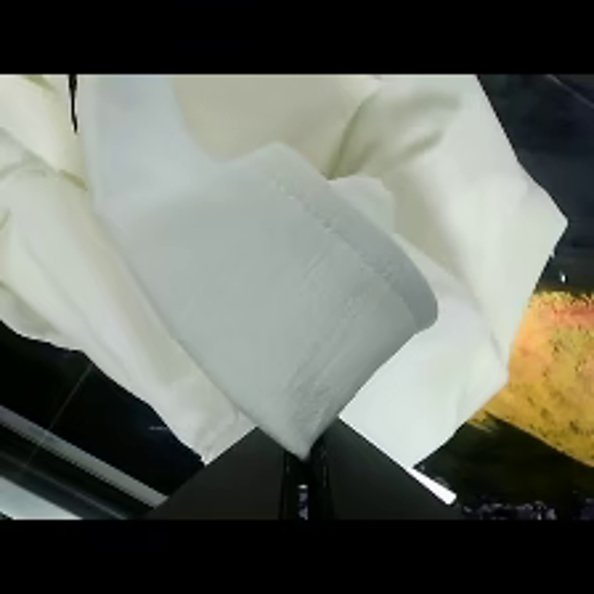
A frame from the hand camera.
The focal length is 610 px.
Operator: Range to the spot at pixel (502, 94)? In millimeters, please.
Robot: ~359 mm.
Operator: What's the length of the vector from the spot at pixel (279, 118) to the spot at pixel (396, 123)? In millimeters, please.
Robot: ~65 mm.
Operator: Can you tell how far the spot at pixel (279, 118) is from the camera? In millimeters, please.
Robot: ~346 mm.
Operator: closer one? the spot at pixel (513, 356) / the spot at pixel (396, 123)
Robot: The spot at pixel (396, 123).
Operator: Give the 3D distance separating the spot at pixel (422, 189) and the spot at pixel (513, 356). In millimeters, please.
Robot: ~154 mm.
